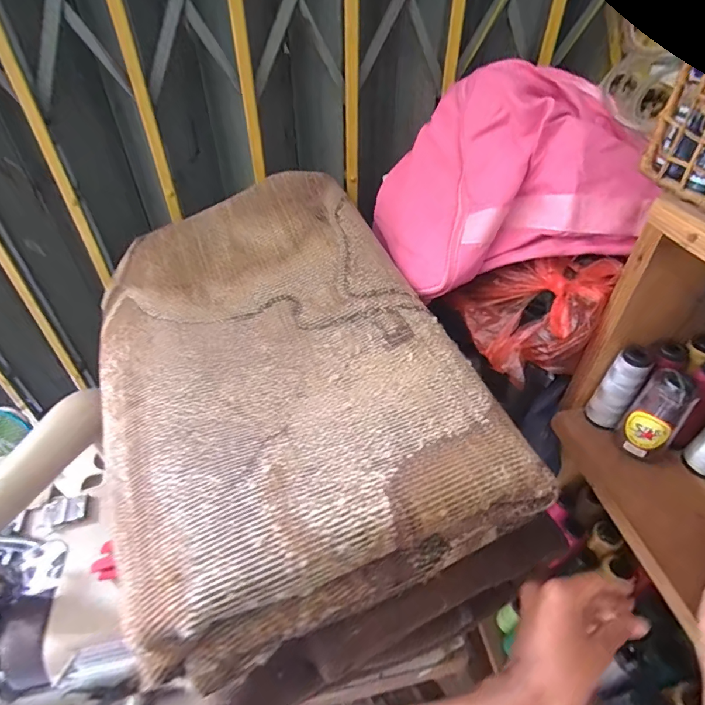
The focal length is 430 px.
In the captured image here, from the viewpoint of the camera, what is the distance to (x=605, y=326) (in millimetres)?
484

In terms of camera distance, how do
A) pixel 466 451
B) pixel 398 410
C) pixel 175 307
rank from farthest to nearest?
pixel 175 307
pixel 398 410
pixel 466 451

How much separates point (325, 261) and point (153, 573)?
0.381 m

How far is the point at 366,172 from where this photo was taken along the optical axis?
0.801 metres

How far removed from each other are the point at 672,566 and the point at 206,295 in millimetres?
573

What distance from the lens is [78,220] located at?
0.667 metres

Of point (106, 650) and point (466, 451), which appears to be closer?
point (466, 451)

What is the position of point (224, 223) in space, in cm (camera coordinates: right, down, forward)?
(-17.5, -17.7, 59.2)

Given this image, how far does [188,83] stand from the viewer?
24.15 inches

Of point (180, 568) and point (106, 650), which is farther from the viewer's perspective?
point (106, 650)

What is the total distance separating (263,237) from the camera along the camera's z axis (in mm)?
576

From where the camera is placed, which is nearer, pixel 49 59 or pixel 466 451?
pixel 466 451

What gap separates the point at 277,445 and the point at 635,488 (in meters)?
0.395

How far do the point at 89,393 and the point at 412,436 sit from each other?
42.3 centimetres

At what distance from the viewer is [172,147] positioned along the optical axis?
64.4 cm

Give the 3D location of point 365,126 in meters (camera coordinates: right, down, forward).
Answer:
(0.021, -0.384, 0.735)

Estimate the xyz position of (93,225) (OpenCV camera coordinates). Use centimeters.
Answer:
(-42.4, -20.7, 70.6)

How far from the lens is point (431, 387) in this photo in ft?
1.390

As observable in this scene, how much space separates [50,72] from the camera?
564mm

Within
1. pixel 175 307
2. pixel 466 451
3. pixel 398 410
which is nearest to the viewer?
pixel 466 451

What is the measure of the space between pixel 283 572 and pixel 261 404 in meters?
0.170

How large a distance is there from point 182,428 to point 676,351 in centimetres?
53.9

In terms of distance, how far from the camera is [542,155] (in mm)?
472
